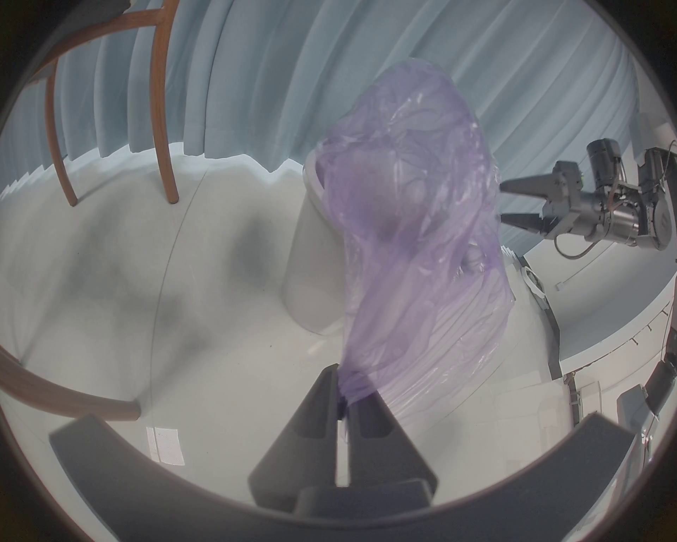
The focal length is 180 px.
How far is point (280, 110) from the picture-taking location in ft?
1.153

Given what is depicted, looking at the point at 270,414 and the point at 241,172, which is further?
the point at 241,172

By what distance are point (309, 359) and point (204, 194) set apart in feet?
1.483

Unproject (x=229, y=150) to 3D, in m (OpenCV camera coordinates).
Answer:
(-0.324, -0.360, 0.426)

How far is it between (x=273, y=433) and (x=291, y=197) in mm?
530

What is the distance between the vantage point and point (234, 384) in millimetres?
223

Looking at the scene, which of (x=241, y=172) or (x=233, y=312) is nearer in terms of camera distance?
(x=233, y=312)

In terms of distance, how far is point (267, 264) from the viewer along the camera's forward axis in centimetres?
35.3

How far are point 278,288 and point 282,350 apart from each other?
0.114 meters

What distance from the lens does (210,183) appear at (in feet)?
1.301

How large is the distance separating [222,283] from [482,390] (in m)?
0.717

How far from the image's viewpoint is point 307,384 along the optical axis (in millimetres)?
265

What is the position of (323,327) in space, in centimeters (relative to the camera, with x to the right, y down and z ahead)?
(-2.7, 9.2, 29.3)

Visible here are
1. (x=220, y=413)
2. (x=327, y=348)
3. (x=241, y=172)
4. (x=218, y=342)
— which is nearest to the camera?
(x=220, y=413)

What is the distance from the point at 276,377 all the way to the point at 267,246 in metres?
0.257

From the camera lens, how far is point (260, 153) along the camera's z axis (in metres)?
0.452

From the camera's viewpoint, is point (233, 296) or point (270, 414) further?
point (233, 296)

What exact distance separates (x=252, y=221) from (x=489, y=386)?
0.826 meters

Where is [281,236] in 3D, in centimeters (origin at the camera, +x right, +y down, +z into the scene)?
(-13.2, -8.1, 40.4)

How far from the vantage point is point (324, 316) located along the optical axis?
26.3 cm

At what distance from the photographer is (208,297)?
27.0 centimetres

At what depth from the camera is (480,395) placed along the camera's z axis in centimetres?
37.2

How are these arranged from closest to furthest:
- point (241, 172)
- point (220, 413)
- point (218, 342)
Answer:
point (220, 413) < point (218, 342) < point (241, 172)
